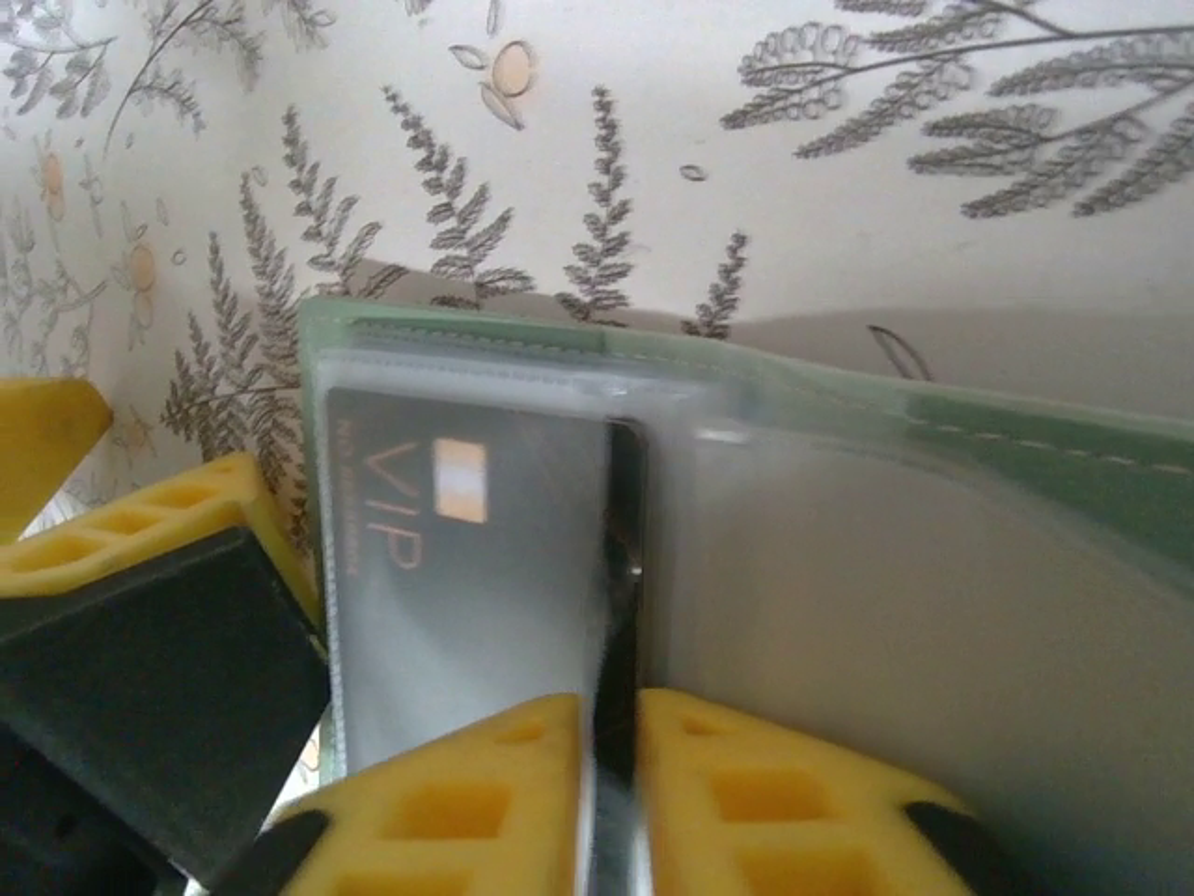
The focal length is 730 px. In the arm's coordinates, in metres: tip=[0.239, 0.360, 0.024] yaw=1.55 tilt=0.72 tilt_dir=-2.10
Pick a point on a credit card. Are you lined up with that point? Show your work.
Credit card: at (618, 560)
Where the gripper would land, going straight down: (626, 715)
Error right in the picture ~ 0.000 m
Error up in the picture ~ 0.021 m
Picture right, in the arm's axes = (cos(yaw), sin(yaw)) = (cos(1.55), sin(1.55)) = (0.021, 1.000)
Picture up, in the arm's axes = (-sin(yaw), cos(yaw)) = (-1.000, 0.021)
Move = error right * picture right + error up * picture up = 0.000 * (0.021, 1.000) + 0.021 * (-1.000, 0.021) = (-0.021, 0.000) m
Goal = tip + move = (0.239, 0.360) + (-0.021, 0.000) = (0.218, 0.360) m
Distance to move = sqrt((-0.021)**2 + 0.000**2) = 0.021 m
Lined up (within 0.02 m)? 0.021 >= 0.02, so no
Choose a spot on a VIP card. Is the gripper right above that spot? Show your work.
VIP card: at (418, 560)
Where the gripper would land, going straight down: (626, 715)
Error right in the picture ~ -0.036 m
Error up in the picture ~ 0.016 m
Picture right, in the arm's axes = (cos(yaw), sin(yaw)) = (cos(1.55), sin(1.55)) = (0.021, 1.000)
Picture up, in the arm's axes = (-sin(yaw), cos(yaw)) = (-1.000, 0.021)
Move = error right * picture right + error up * picture up = -0.036 * (0.021, 1.000) + 0.016 * (-1.000, 0.021) = (-0.017, -0.036) m
Goal = tip + move = (0.239, 0.360) + (-0.017, -0.036) = (0.222, 0.324) m
Distance to move = sqrt((-0.017)**2 + (-0.036)**2) = 0.040 m
Lined up (within 0.02 m)? 0.040 >= 0.02, so no
